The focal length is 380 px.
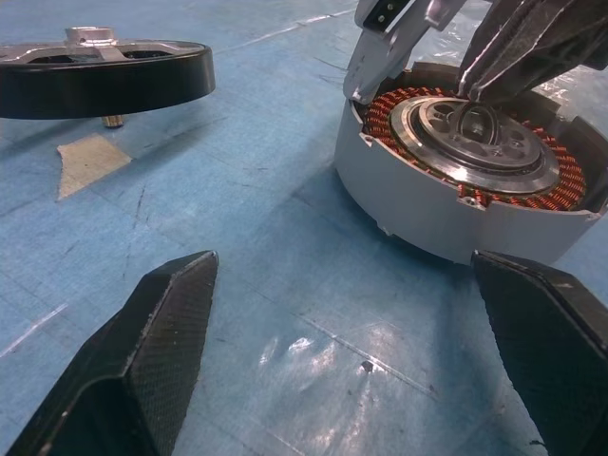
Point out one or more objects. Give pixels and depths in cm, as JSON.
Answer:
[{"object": "wall", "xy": [447, 203], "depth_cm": 9.8}]

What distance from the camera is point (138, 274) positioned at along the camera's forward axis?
4.03 inches

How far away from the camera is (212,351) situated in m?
0.091

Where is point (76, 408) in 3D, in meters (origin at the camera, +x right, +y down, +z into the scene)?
(-0.033, 0.025, 0.053)

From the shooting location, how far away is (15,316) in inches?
3.51

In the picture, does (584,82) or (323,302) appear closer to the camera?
(323,302)

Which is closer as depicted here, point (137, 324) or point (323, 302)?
point (137, 324)

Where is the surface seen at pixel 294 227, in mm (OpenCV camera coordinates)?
(-4, -2, 123)

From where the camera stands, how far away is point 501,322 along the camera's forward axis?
0.087 meters

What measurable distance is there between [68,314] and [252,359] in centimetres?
4.7

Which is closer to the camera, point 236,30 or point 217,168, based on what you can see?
point 217,168

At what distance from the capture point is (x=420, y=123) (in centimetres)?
12.4

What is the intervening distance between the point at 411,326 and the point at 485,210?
0.037 m

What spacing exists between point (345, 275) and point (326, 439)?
0.046m

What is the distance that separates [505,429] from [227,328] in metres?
0.071

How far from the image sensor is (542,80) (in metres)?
0.110

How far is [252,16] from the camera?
25.5 cm

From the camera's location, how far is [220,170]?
13.8 cm
